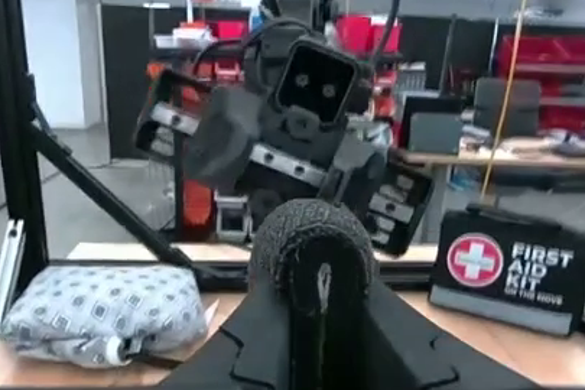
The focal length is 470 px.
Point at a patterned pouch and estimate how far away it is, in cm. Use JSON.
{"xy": [93, 315], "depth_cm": 49.6}
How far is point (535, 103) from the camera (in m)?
3.04
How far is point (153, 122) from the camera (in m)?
0.29
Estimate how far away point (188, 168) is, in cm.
26.7
